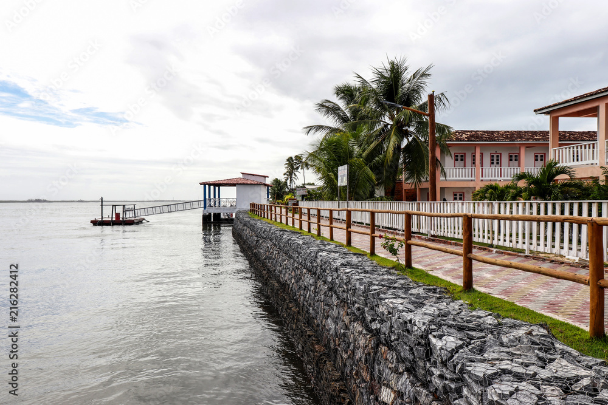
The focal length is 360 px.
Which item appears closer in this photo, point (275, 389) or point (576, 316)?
point (576, 316)

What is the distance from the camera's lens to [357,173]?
20547mm

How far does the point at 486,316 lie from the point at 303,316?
15.4ft

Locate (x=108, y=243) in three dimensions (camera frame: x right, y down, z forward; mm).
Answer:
(-13805, 2920, 25094)

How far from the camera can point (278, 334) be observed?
7.80m

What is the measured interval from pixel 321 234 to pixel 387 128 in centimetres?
1357

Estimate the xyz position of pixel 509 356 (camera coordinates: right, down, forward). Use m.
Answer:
(1.39, 1.05, 2.40)

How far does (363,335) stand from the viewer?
425 centimetres

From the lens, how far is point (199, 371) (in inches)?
239

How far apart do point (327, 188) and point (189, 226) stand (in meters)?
25.0

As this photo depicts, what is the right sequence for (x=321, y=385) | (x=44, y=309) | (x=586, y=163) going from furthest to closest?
(x=586, y=163) → (x=44, y=309) → (x=321, y=385)

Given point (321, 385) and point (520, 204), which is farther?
point (520, 204)

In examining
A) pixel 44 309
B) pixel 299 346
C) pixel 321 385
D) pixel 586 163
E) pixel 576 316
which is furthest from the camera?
pixel 586 163

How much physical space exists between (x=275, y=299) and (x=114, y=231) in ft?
99.8

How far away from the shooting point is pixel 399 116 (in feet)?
68.6

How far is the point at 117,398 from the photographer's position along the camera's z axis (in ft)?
17.3

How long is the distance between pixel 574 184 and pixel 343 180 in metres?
7.86

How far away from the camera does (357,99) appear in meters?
26.7

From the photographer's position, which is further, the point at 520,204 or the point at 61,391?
the point at 520,204

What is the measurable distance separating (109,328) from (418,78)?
21071 mm

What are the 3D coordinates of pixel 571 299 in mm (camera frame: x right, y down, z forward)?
(3179, 1157, 4227)

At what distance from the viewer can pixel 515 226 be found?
781 cm

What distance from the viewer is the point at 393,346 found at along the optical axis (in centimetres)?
345
